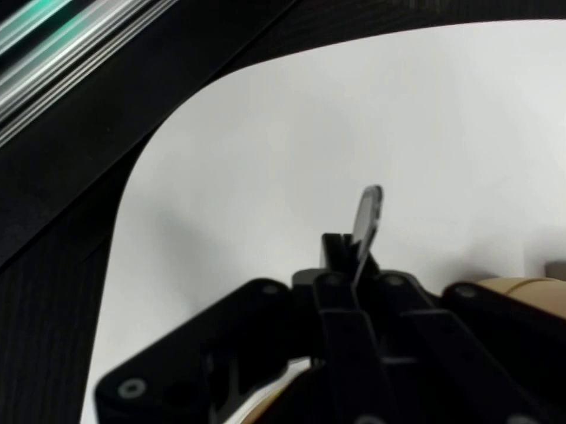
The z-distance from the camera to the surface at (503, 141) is 35 centimetres.
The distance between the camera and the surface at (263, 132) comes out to 31 centimetres.
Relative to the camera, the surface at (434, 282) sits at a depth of 32 centimetres.
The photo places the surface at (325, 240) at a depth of 16 centimetres.
